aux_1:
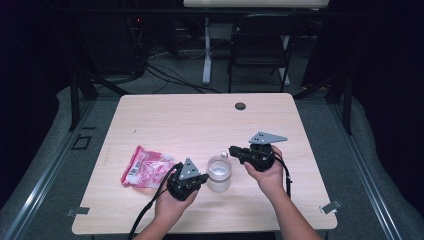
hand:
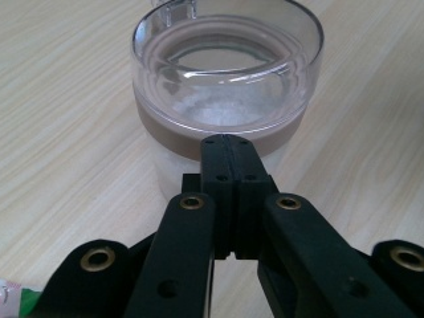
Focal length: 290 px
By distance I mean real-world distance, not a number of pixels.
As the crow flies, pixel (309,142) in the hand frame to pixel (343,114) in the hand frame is 0.044m.
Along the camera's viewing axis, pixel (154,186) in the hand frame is 0.199m out.
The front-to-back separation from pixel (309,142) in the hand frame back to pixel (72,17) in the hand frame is 0.077m.
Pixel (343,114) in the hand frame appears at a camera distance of 0.238m.
